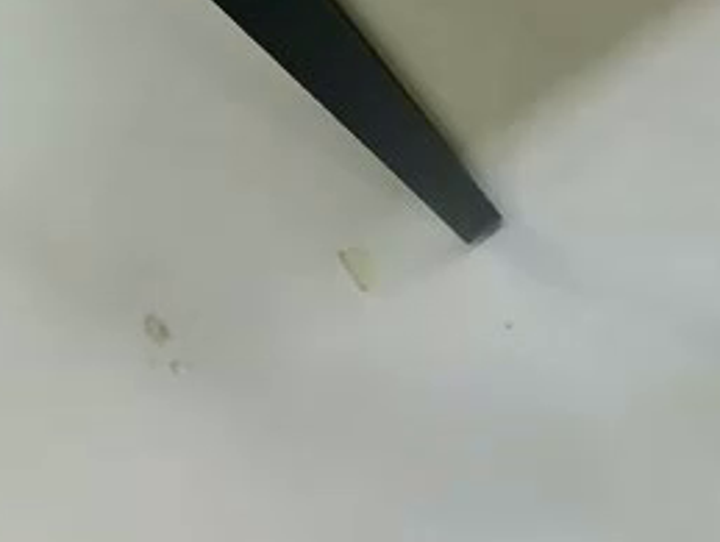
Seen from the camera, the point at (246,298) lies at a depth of 269 mm.
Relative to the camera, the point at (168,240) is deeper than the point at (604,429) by 47 mm.
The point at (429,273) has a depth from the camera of 254 mm.
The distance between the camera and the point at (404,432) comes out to 248 mm.
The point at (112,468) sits 272 mm from the camera.
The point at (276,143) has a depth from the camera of 275 mm.
